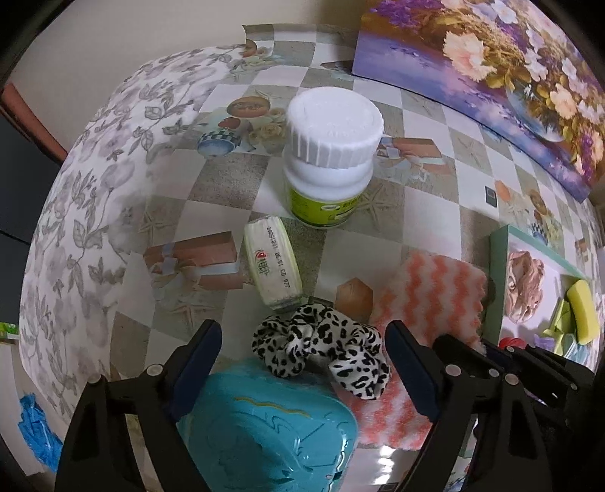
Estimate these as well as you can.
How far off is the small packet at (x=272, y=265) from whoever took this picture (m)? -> 0.118m.
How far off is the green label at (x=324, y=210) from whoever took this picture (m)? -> 0.146m.
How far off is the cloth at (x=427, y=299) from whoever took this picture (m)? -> 0.133m.
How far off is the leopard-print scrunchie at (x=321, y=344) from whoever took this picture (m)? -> 0.114m.
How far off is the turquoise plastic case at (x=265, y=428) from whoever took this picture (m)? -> 0.078m.
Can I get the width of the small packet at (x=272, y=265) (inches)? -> 1.0in.
